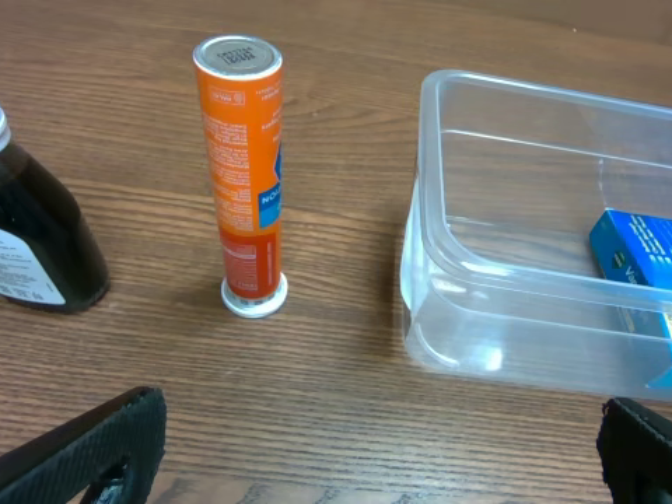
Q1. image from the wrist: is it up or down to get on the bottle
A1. Up.

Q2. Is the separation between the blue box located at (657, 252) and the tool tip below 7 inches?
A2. No.

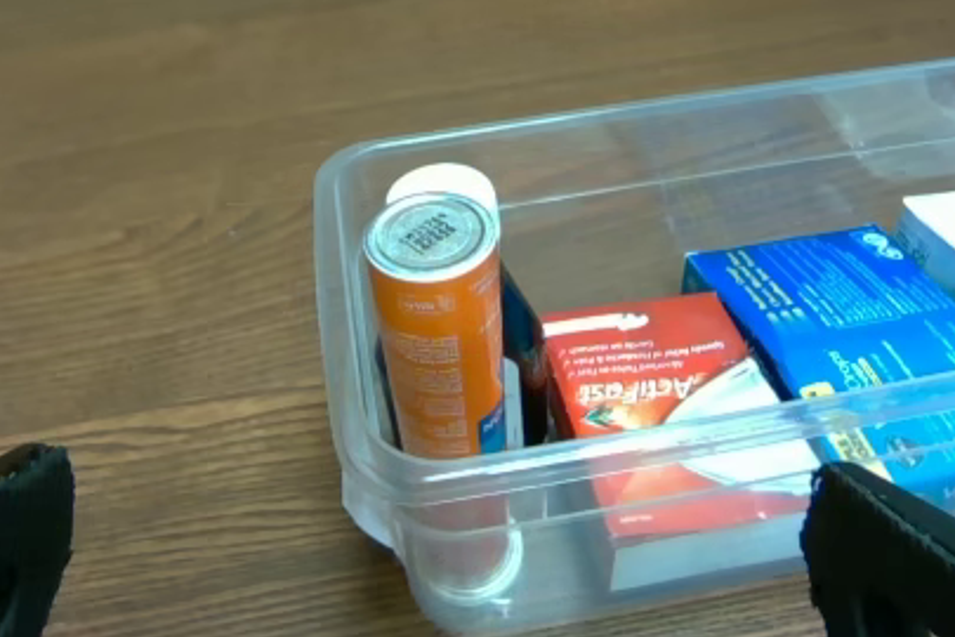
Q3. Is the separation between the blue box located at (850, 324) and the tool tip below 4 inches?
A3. No.

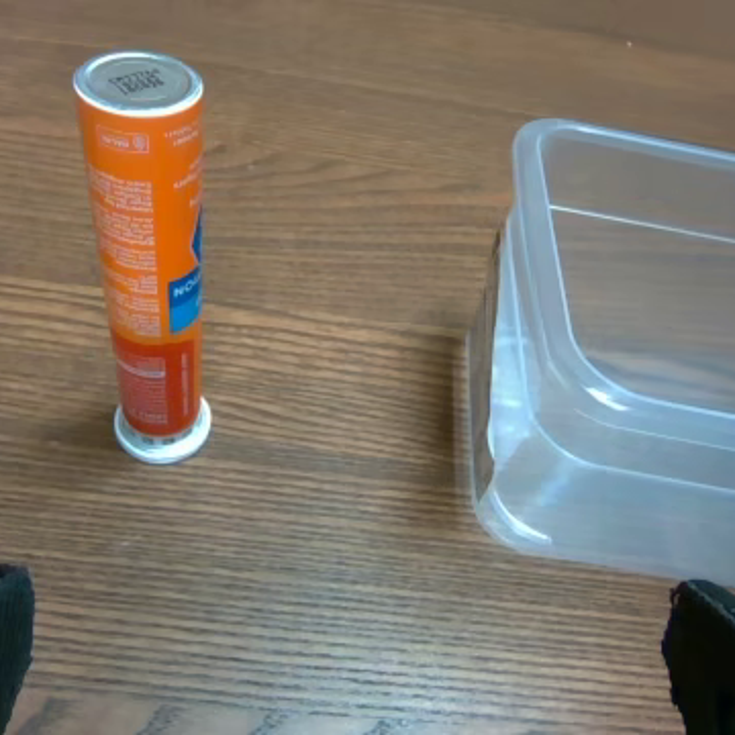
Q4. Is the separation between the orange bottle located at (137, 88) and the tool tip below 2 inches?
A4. No.

